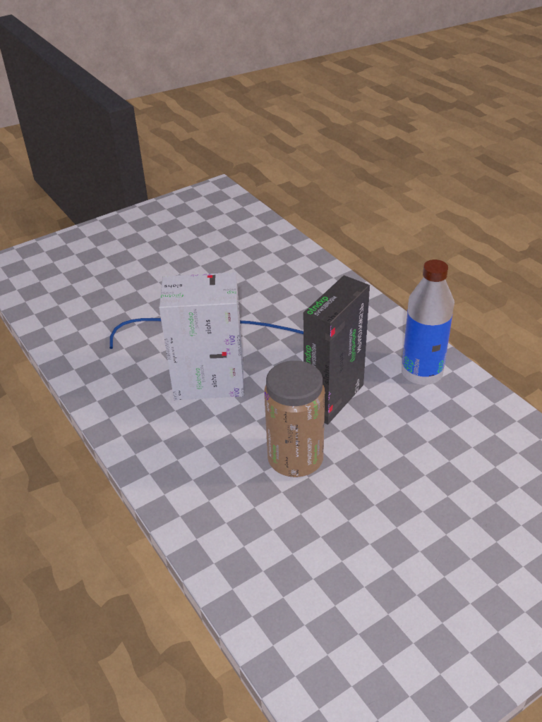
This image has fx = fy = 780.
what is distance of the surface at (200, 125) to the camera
The camera is 3.14m from the surface at (200, 125).

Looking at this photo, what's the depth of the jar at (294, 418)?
0.88m or so.

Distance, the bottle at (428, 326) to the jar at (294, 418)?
I get 0.24m.

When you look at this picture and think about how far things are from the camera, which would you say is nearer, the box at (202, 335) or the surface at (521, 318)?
The nearer one is the box at (202, 335).

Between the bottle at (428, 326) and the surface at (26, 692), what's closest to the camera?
The bottle at (428, 326), it seems.

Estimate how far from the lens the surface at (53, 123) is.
It's 2.35m away.

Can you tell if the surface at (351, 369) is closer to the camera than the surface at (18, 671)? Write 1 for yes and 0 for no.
1

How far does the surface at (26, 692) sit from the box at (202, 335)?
approx 0.84m

